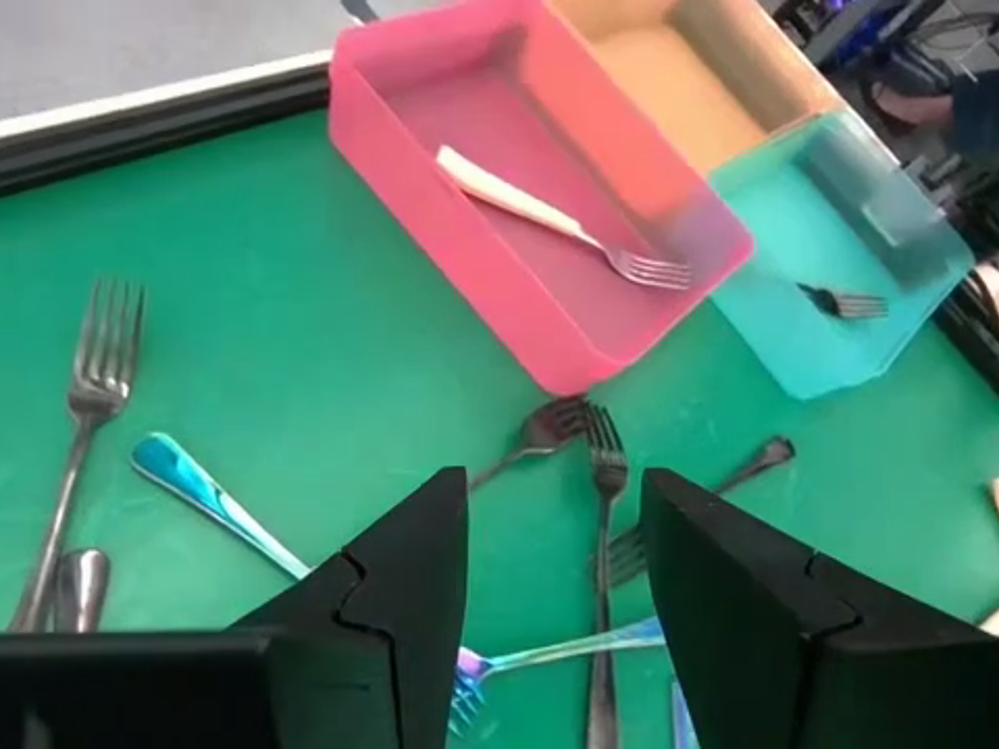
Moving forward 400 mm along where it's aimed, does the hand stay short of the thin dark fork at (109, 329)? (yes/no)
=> no
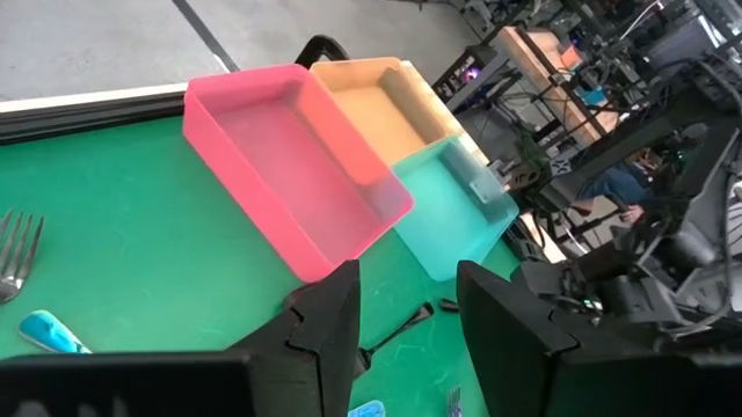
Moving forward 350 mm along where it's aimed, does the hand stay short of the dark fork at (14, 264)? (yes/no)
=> no
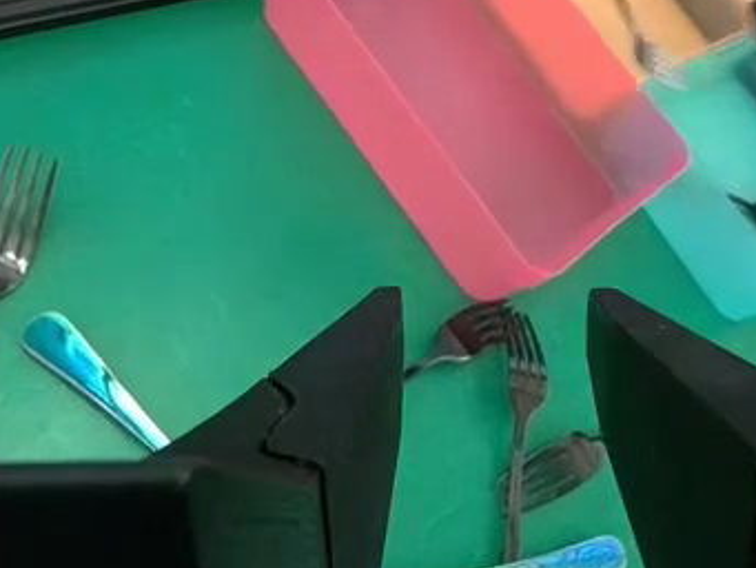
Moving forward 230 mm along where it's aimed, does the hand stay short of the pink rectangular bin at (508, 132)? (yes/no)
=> yes
